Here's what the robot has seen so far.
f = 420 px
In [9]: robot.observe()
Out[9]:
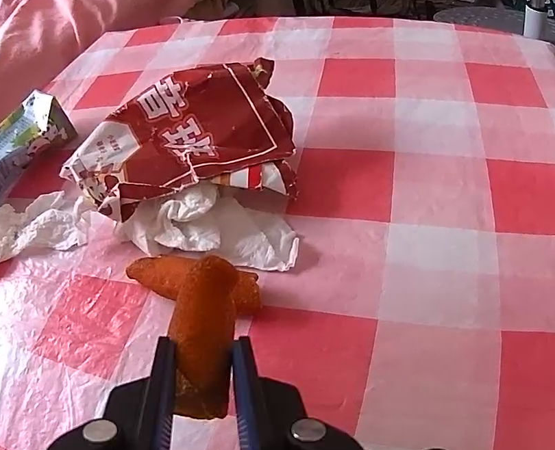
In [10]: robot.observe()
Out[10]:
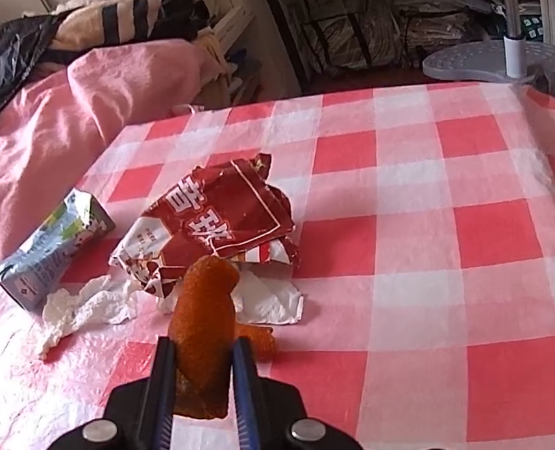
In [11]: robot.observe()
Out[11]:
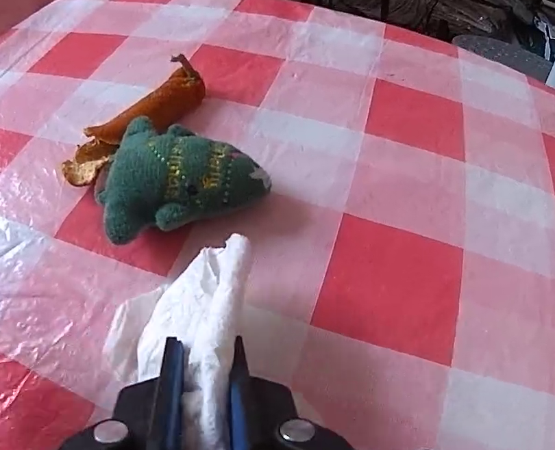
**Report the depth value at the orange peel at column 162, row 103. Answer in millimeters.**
201 millimetres

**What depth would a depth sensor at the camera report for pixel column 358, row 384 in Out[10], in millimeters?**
214 millimetres

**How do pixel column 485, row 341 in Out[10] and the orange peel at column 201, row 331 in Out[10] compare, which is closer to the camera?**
The orange peel at column 201, row 331 in Out[10]

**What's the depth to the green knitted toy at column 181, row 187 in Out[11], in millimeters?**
155 millimetres

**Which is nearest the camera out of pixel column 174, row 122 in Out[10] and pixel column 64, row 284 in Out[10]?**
Pixel column 64, row 284 in Out[10]

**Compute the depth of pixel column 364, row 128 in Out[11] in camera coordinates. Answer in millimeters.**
215 millimetres

